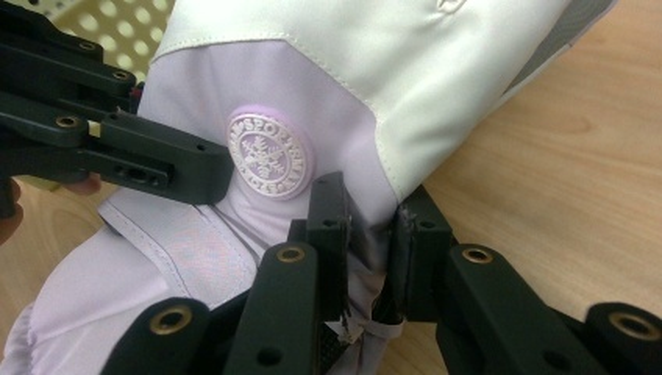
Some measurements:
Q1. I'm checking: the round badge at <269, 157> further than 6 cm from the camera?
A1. yes

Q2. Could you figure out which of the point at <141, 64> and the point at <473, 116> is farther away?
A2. point at <141, 64>

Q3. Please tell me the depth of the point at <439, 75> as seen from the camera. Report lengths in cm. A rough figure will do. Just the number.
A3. 8

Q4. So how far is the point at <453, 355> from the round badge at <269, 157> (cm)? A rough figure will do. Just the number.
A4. 6

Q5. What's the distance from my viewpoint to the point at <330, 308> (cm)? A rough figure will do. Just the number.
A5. 7

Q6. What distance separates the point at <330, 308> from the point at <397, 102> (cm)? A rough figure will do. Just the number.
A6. 5

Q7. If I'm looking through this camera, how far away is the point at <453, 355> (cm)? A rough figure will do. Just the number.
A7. 7

